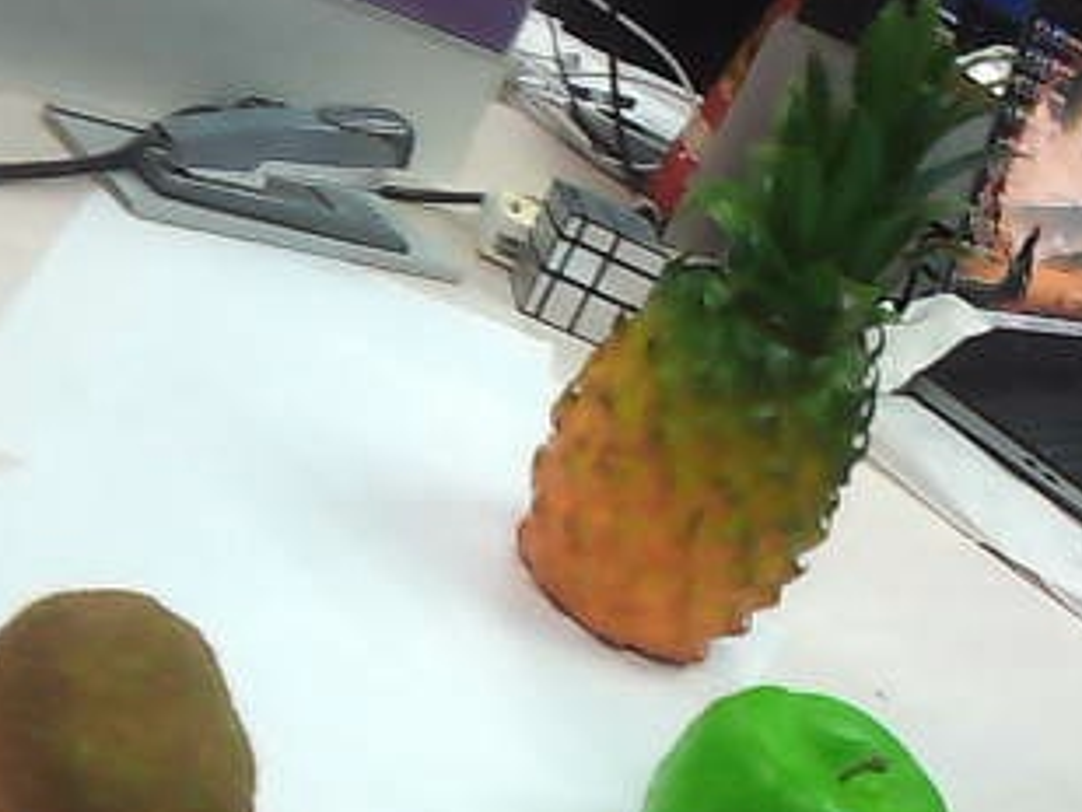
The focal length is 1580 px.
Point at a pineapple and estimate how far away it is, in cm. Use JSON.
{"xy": [691, 474], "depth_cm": 50.4}
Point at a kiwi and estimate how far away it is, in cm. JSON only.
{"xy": [106, 747], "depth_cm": 30.1}
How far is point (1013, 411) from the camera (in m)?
1.092
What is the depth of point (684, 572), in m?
0.520
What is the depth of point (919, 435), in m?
0.961
